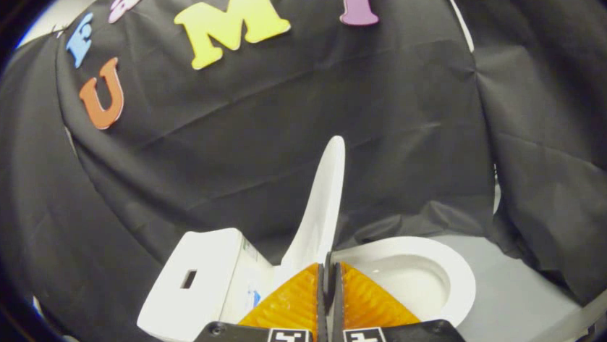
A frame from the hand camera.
[request] Point to the open bowl, then give the depth in centimetres.
[reply] (416, 282), 40.8 cm
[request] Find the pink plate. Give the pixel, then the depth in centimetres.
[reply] I can't find the pink plate in this picture.
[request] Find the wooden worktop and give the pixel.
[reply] I can't find the wooden worktop in this picture.
